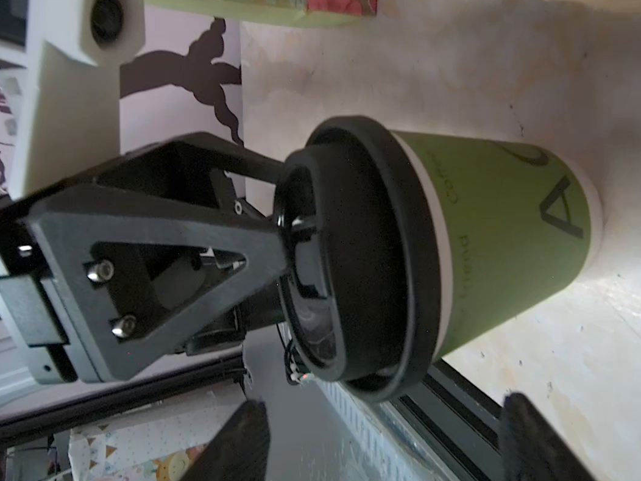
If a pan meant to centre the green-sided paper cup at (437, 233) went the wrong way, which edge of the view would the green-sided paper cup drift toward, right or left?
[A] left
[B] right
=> B
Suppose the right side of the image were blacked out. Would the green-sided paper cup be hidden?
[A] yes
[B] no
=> A
